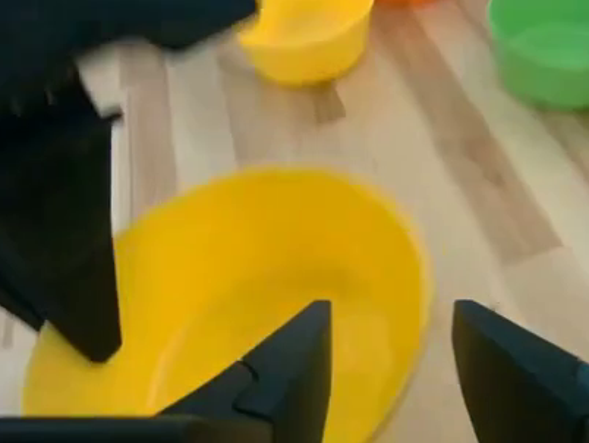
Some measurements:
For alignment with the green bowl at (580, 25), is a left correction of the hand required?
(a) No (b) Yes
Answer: (a) No
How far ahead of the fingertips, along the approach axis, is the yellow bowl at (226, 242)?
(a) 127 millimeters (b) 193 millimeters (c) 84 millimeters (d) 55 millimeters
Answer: (c) 84 millimeters
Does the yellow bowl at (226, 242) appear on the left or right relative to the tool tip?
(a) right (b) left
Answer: (b) left
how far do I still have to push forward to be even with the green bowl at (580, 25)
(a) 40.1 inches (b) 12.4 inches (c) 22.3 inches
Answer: (b) 12.4 inches
